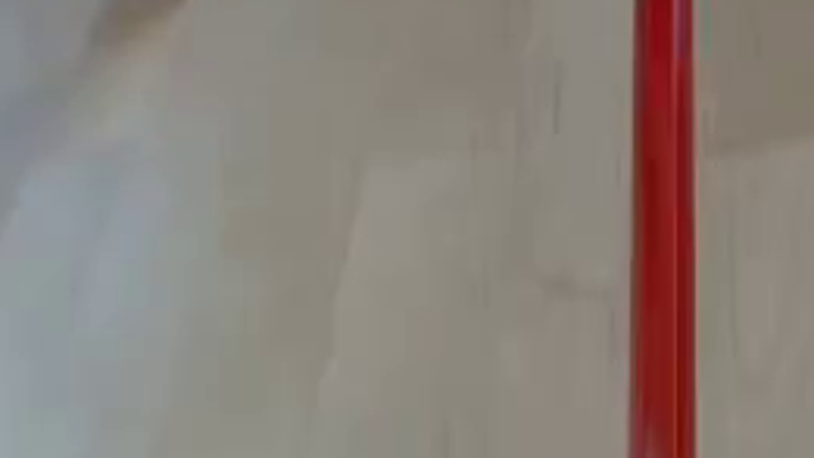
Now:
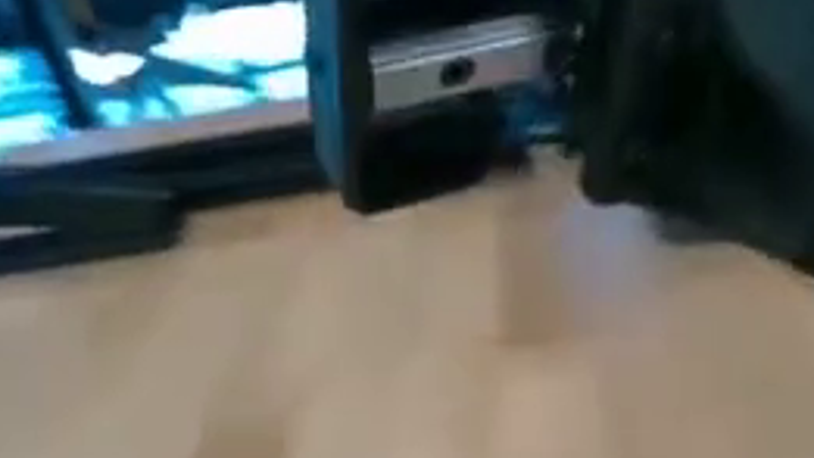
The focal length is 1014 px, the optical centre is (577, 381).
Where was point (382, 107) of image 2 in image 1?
moved
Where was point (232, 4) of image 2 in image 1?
out of view
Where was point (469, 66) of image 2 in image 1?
out of view
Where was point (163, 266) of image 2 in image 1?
out of view
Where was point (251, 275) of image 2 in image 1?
out of view
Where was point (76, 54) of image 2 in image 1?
out of view
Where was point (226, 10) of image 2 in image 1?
out of view
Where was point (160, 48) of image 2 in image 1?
out of view
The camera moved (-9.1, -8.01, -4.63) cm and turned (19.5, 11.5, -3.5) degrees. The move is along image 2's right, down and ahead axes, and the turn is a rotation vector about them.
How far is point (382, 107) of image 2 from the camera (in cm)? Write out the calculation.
Same point in image 1: it moved, so can't triangulate
Depth ≈ 17.5 cm
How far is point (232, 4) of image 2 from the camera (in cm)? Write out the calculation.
Same point in image 1: out of view, so can't triangulate
Depth ≈ 289.2 cm
